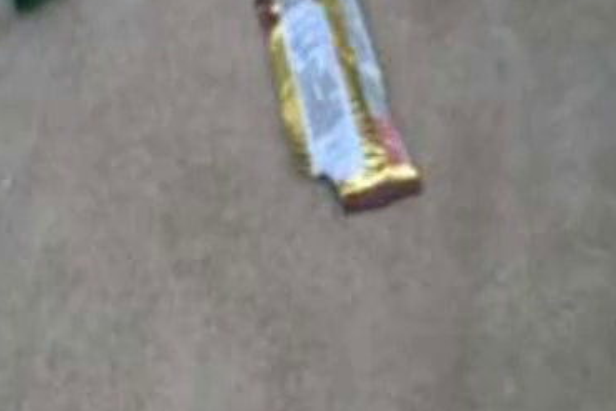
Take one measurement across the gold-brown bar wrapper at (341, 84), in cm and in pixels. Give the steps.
True size ≈ 7.1 cm
Opposite edges: (278, 107), (380, 71)
Size in the image = √((380 - 278)² + (107 - 71)²) = 108 px
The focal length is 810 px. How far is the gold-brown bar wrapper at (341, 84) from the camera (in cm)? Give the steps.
Distance from the camera = focal length · true size / size in the image = 810 · 7.1 / 108 = 53.2 cm
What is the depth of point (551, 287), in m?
0.436
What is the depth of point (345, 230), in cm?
49.2
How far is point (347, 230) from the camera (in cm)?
49.2
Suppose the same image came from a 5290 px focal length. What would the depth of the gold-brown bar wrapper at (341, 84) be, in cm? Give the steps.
Distance from the camera = focal length · true size / size in the image = 5290 · 7.1 / 108 = 347.8 cm
